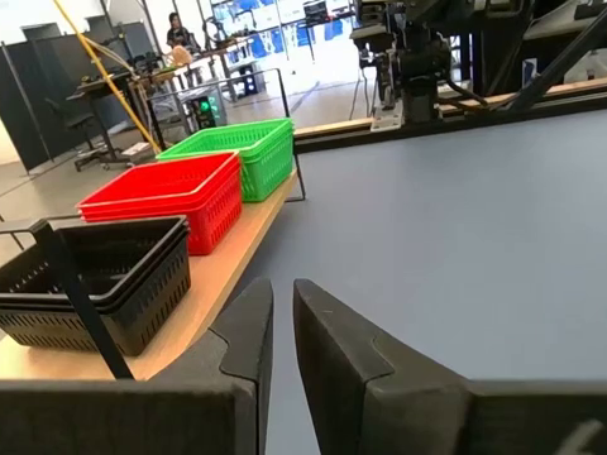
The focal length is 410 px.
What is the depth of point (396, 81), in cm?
68.3
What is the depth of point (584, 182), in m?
0.433
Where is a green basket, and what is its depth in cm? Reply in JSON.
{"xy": [264, 158], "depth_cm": 47.5}
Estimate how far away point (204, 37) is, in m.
4.073
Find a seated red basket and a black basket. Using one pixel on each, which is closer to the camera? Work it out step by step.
Seated red basket: at (144, 200), depth ≈ 38.0 cm
Black basket: at (41, 321), depth ≈ 31.2 cm
Depths: 31.2 < 38.0
Answer: black basket
